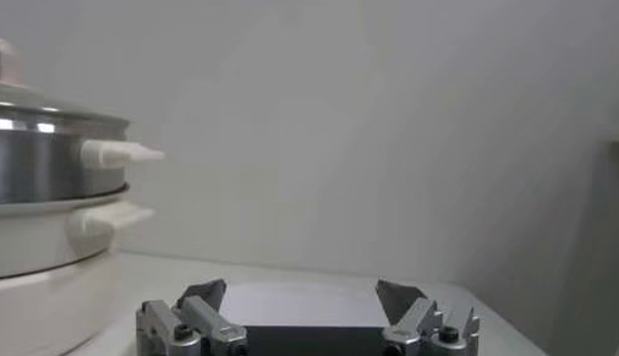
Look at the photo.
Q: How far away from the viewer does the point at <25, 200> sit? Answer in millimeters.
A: Roughly 292 millimeters from the viewpoint.
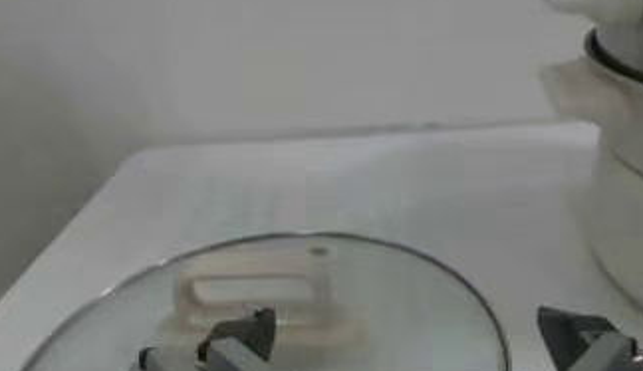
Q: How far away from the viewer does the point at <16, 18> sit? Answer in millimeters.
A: Roughly 687 millimeters from the viewpoint.
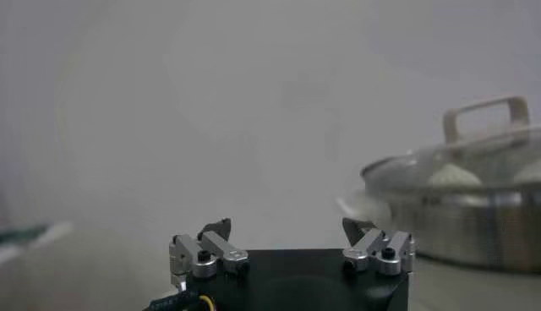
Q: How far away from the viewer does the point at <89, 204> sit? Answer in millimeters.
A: Roughly 620 millimeters from the viewpoint.
